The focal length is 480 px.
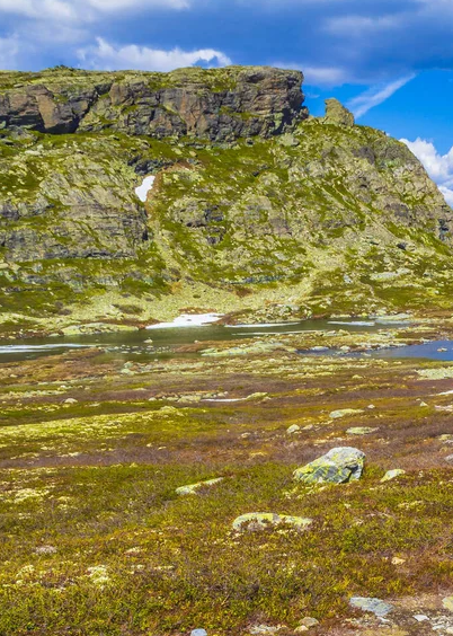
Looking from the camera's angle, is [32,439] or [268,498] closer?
[268,498]

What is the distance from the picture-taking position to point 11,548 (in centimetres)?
1822

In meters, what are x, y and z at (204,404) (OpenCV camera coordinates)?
(-2.88, 11.44, 63.32)

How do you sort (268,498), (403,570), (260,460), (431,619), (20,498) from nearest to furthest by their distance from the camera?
1. (431,619)
2. (403,570)
3. (268,498)
4. (20,498)
5. (260,460)

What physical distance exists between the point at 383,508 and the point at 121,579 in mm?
9720

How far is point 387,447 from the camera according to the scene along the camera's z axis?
3009 cm

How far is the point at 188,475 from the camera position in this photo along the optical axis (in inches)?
1136

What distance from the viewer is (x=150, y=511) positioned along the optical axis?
22.0 meters

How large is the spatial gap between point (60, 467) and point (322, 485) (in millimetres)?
19737

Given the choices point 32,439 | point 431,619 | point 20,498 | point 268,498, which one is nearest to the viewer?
point 431,619

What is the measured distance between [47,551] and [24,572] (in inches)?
105

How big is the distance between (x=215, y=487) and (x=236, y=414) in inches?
1193

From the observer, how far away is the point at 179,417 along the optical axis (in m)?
53.7

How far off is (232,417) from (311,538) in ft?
125

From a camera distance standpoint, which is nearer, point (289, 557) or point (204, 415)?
point (289, 557)

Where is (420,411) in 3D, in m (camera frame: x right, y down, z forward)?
(17.30, 8.33, 42.55)

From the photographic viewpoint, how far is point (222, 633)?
413 inches

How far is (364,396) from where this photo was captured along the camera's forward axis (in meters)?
61.3

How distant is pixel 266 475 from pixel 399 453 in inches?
318

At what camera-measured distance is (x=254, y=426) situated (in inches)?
1841

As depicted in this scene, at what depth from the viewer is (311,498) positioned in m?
20.2

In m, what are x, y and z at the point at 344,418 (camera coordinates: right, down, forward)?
(11.07, 9.54, 45.02)
